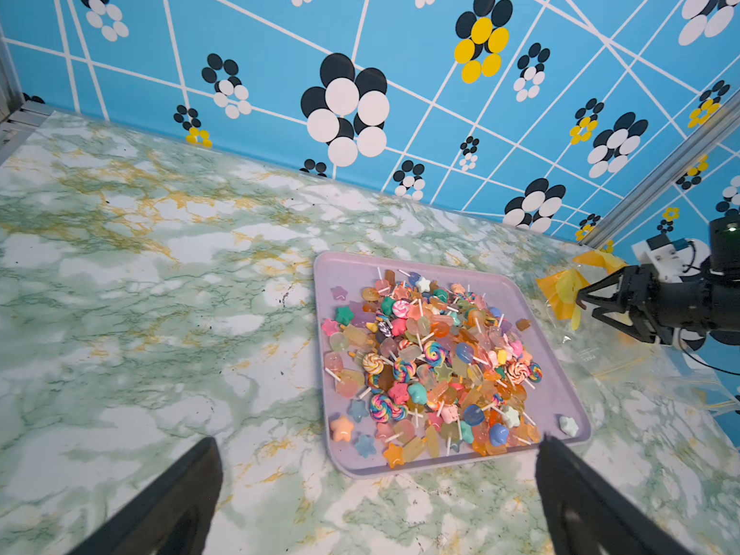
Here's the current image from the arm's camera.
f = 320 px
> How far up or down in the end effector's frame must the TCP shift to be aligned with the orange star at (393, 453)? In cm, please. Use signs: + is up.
-21.7
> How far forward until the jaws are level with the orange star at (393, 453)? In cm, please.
15.4
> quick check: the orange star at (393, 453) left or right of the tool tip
right
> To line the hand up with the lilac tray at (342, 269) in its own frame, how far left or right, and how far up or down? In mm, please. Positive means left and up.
[42, -122]
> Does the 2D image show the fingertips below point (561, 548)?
no
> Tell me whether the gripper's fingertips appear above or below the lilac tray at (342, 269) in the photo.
below
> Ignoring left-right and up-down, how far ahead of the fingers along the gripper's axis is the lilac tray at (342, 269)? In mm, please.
360
